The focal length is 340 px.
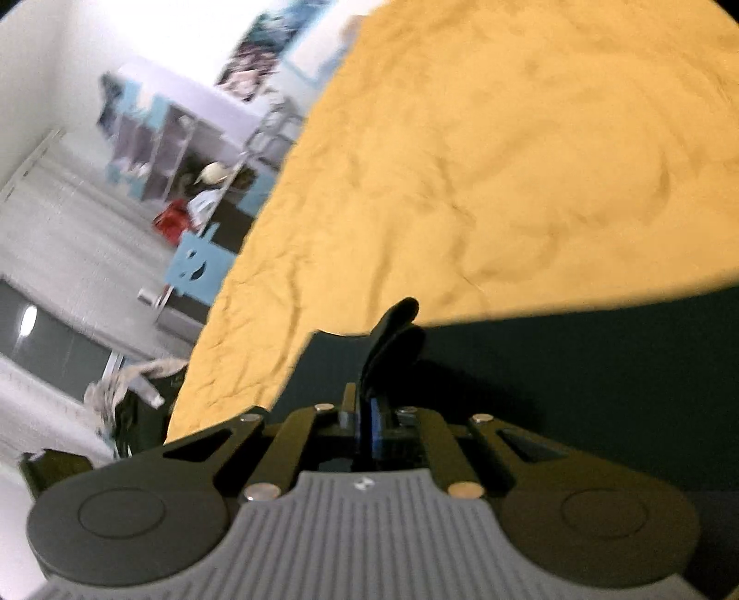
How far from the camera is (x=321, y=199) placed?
2.504ft

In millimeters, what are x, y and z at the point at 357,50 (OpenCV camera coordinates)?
(-37, -1005, 1071)

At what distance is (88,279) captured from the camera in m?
2.03

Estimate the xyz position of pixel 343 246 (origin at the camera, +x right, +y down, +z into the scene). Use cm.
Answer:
(-3.6, -9.9, 53.7)

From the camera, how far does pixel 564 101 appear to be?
275mm

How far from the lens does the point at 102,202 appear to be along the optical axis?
215.2 centimetres

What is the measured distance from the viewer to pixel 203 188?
233.0cm

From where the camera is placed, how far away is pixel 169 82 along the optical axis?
1.55m

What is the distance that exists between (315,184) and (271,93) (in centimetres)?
140.7

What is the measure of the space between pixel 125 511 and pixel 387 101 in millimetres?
960

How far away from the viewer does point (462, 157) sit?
0.39 meters

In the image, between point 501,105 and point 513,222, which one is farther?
point 501,105

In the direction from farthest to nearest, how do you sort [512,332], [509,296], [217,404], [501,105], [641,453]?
[217,404], [501,105], [509,296], [512,332], [641,453]

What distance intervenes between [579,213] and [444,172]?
0.22 metres

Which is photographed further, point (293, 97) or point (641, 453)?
point (293, 97)

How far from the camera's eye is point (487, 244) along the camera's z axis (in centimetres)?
29.6

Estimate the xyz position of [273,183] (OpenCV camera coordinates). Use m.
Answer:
(-0.548, -0.744, 1.904)

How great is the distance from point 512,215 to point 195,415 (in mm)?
757

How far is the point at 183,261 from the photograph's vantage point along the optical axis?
6.031 ft

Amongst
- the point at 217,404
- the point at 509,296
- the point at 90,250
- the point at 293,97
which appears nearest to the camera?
the point at 509,296

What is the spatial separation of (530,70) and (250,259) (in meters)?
0.80

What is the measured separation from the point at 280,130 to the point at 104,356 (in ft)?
7.01

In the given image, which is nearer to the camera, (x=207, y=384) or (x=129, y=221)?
(x=207, y=384)
